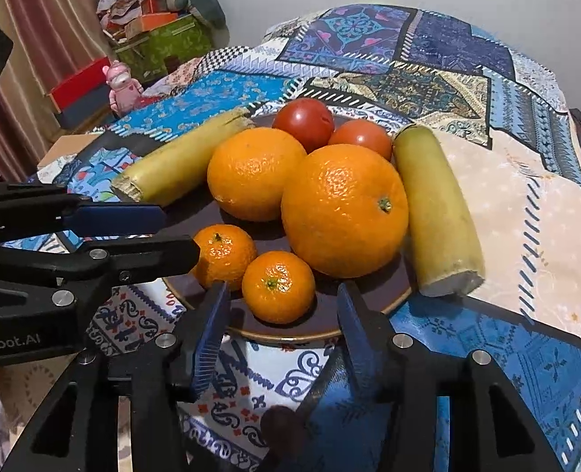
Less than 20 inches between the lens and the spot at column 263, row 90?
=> yes
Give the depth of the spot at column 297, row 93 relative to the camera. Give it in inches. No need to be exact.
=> roughly 12 inches
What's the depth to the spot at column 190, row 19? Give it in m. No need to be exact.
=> roughly 1.13 metres
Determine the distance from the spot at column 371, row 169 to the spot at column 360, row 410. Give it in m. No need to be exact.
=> roughly 0.12 metres
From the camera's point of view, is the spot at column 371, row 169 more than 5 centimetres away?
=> yes
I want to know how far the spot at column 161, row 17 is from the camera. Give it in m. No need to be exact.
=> roughly 1.00 metres
